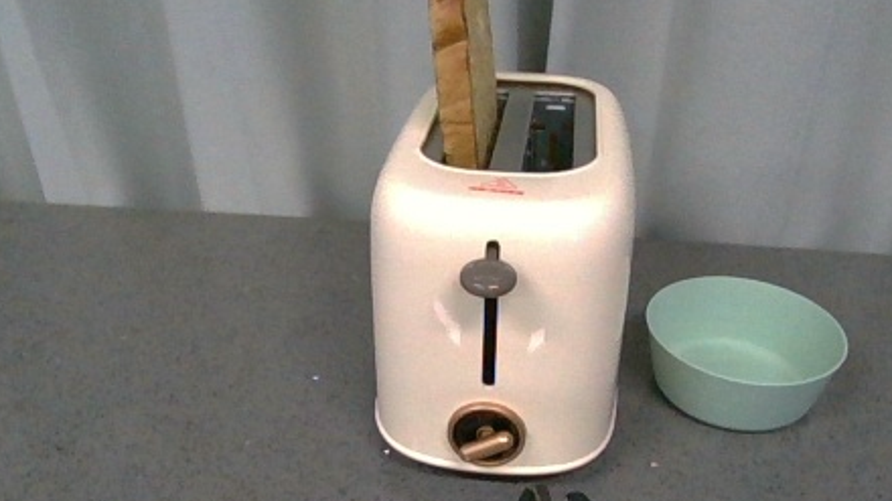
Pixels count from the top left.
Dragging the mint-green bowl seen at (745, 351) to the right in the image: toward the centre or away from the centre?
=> away from the centre
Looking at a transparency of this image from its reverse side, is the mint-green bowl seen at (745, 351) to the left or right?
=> left
